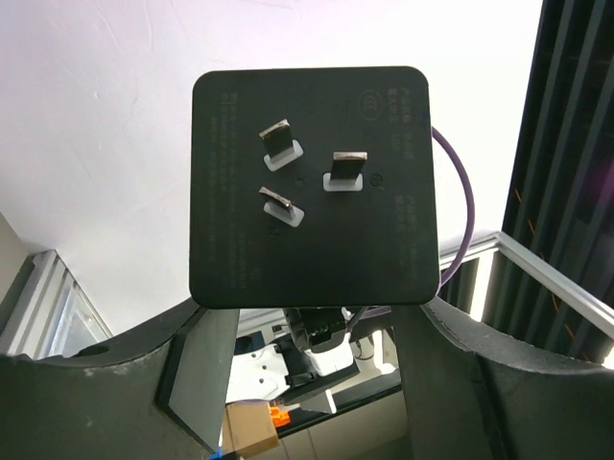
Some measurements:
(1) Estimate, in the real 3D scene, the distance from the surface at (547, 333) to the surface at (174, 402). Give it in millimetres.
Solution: 3473 millimetres.
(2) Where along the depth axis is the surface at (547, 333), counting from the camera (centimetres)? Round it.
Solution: 290 centimetres.
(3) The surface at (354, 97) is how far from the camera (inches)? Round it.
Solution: 4 inches.
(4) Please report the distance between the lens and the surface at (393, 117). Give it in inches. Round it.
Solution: 4 inches.
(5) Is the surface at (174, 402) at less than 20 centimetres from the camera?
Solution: Yes.
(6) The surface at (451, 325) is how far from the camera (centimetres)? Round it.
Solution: 9 centimetres.
